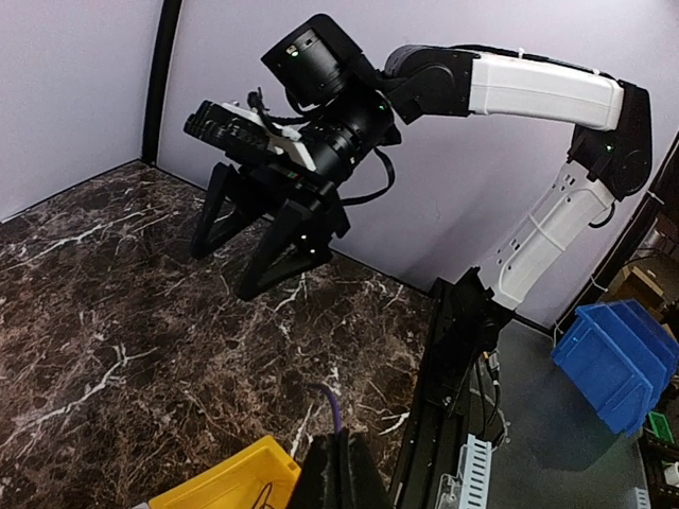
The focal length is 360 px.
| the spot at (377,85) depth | 27.2 centimeters |
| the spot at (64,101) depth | 50.1 centimeters |
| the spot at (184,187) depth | 69.9 centimeters |
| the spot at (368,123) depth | 29.1 centimeters |
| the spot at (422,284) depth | 72.9 centimeters |
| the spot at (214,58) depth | 65.1 centimeters |
